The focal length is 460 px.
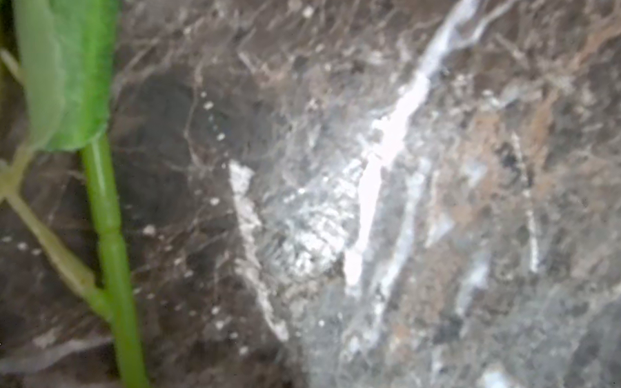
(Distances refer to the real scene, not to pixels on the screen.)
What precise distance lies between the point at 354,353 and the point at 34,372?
6.6 centimetres

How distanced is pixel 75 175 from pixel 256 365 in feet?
0.171

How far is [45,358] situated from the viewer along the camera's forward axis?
0.271 ft

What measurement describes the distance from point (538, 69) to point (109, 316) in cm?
9.5

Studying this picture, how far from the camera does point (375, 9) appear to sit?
88mm

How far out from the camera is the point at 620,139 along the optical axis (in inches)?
4.41

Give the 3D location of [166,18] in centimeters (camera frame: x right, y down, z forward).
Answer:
(-2.5, -2.8, 7.6)

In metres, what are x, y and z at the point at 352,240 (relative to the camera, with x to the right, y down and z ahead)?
(0.007, 0.009, 0.098)

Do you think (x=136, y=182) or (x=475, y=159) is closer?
(x=136, y=182)

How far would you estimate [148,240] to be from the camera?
84 mm

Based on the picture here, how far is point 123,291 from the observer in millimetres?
82

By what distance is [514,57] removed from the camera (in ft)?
0.325

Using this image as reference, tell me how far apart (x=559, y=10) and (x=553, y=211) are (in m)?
0.038

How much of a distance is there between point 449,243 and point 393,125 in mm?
28

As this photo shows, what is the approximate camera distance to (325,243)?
0.096 meters

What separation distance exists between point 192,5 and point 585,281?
102 mm

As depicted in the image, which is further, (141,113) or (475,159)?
(475,159)

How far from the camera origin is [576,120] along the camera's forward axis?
4.22 inches

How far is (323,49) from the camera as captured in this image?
8.6 cm

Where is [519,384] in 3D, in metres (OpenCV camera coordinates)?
(0.046, 0.041, 0.121)

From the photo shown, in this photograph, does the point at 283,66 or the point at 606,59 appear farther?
the point at 606,59
